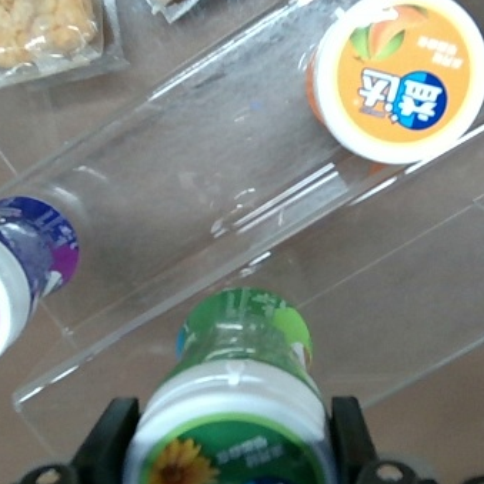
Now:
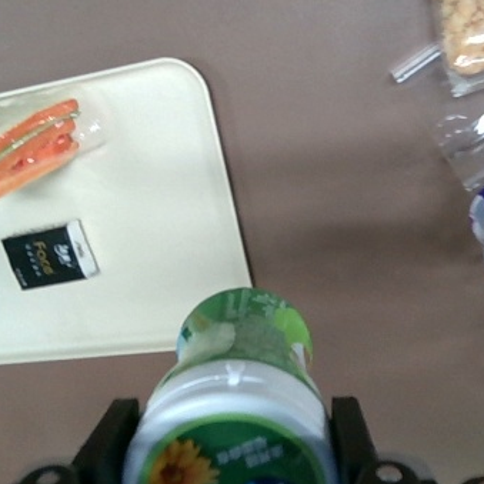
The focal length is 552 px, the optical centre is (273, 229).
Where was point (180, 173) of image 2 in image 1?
out of view
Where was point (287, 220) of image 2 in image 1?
out of view
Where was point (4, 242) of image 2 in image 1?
out of view
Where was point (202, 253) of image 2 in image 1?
out of view
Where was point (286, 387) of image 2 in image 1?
moved
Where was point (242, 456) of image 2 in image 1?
moved
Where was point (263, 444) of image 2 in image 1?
moved
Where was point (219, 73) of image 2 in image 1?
out of view
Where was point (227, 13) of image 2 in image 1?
out of view
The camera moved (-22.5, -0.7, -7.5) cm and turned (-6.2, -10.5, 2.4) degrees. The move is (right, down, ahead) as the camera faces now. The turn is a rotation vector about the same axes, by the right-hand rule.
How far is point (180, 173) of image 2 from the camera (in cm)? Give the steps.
Same point in image 1: out of view, so can't triangulate
Depth ≈ 48.5 cm
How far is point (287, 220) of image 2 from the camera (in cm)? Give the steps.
Same point in image 1: out of view, so can't triangulate
Depth ≈ 48.5 cm
